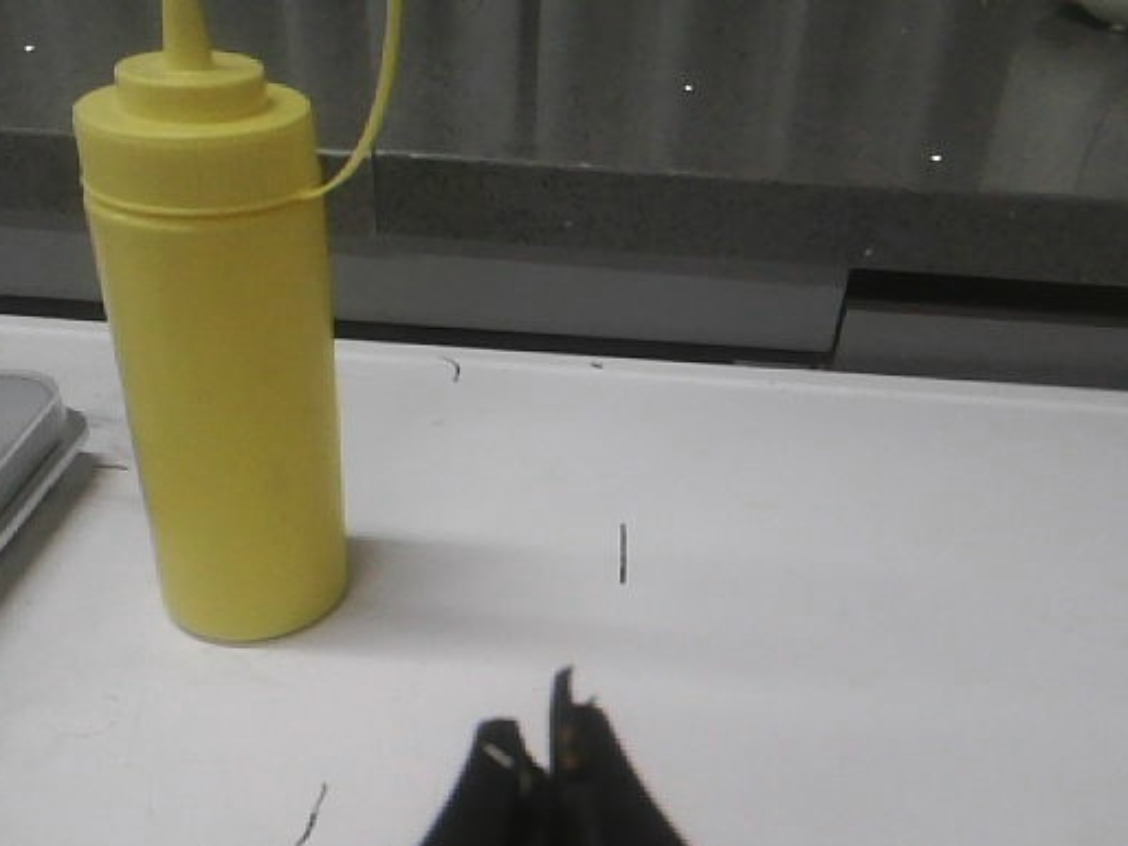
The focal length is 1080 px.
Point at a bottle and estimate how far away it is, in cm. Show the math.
Position in the image: (196, 152)
Opposite edges: (114, 332), (330, 305)
Apparent span = sqrt((330 - 114)**2 + (332 - 305)**2) = 218 px
Real span ~ 5.7 cm
Depth = focal length * real span / apparent span = 1080 * 5.7 / 218 = 28.2 cm
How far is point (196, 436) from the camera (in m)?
0.299
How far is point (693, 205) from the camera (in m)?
0.489
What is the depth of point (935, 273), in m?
0.507
